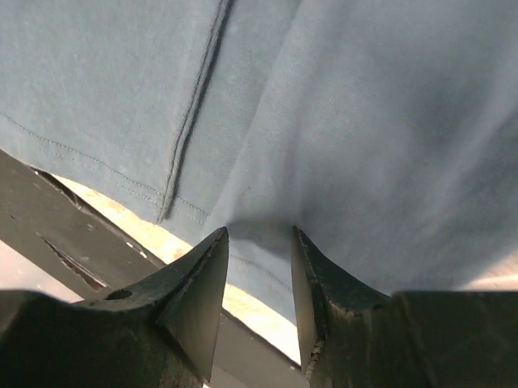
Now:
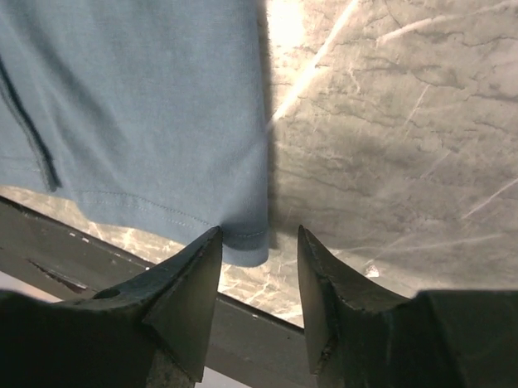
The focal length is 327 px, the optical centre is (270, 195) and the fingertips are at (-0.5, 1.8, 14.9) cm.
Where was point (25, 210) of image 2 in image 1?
[79, 202]
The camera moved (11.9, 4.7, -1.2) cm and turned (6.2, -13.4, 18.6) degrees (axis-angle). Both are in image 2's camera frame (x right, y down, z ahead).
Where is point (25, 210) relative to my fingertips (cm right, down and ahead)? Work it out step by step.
Match in image 1: (79, 202)
Lens distortion: small
With the camera's turn undone = (79, 202) rotated by (-6.2, 13.4, -18.6) degrees = (184, 279)
Disparity in x = 184 - 25 = 159 px
Pixels from centre = 184 - 270 = -86 px
Depth = (focal length * move right - pixels from centre * move ahead) / disparity = (327 * 11.9 - (-86) * (-1.2)) / 159 = (3891.3 - 103.2) / 159 = 3788.1 / 159 = 23.8 cm
Right of the camera ~ -18.1 cm
Down from the camera ~ 1.1 cm
Offset = (right, down, depth) - fingertips = (-18.1, 1.1, 23.8) - (-0.5, 1.8, 14.9) = (-17.6, -0.7, 8.9) cm
Between the fingers? no
